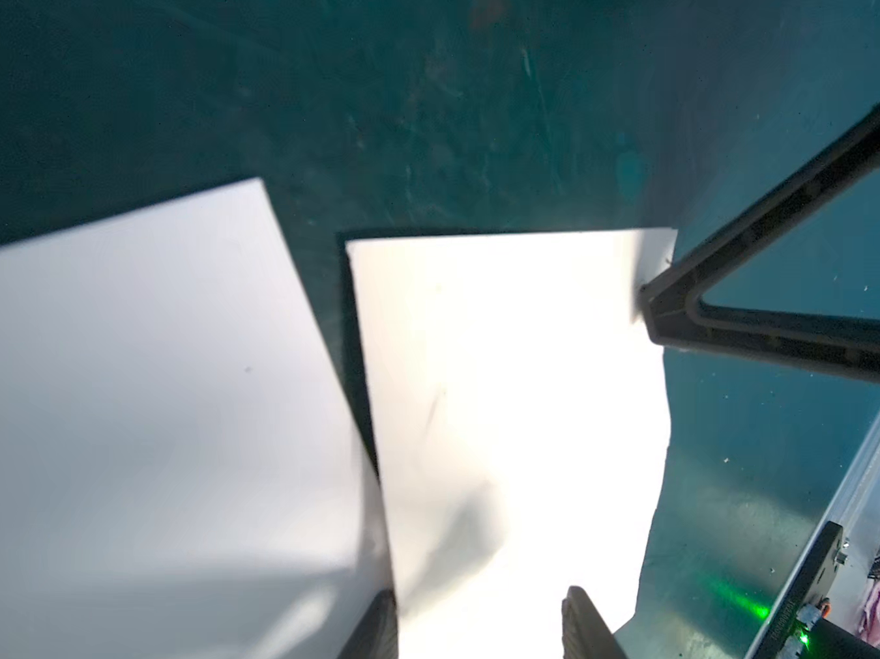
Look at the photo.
1. Check whether the sheet located at (506, 363) sits less than 80 mm away from the jaw tips. Reply YES or NO.
YES
